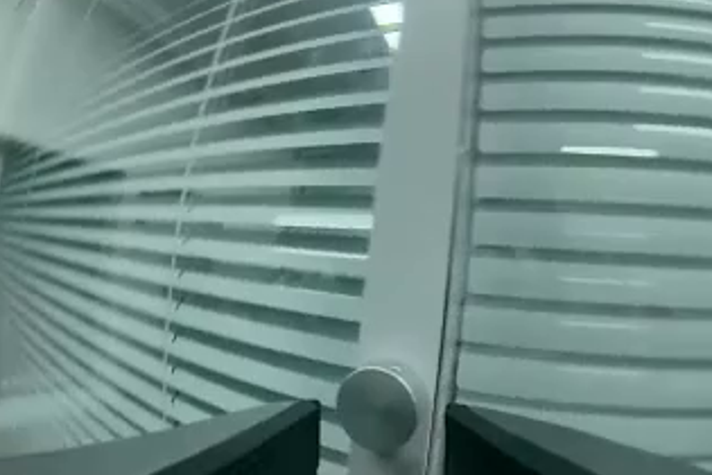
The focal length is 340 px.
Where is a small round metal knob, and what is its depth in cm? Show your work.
Position in the image: (376, 401)
Edges: (337, 410), (417, 410)
Span in pixels = 417 - 337 = 80 px
Physical span ~ 2.6 cm
Distance = focal length * physical span / span in pixels = 340 * 2.6 / 80 = 11.1 cm
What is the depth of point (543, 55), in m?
0.151
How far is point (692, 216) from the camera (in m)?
0.124
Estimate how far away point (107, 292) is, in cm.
26.7
